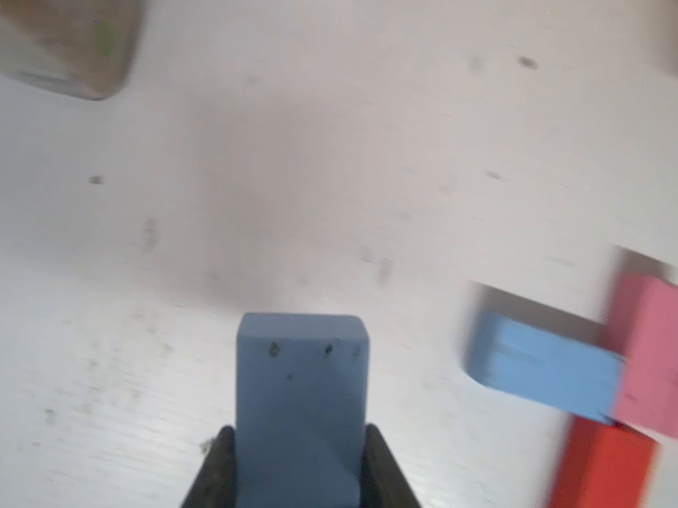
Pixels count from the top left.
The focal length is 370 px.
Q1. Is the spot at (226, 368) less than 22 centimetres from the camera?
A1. yep

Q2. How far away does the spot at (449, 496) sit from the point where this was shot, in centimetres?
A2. The range from the camera to the spot at (449, 496) is 17.7 centimetres.

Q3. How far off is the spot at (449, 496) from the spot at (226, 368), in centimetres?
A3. The spot at (226, 368) and the spot at (449, 496) sit about 11.3 centimetres from each other.

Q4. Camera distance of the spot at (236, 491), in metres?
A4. The depth of the spot at (236, 491) is 0.080 metres.

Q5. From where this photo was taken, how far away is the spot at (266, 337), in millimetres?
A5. The spot at (266, 337) is at a depth of 78 millimetres.

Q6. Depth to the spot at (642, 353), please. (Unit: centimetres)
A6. From the lens, the spot at (642, 353) is about 17.7 centimetres away.

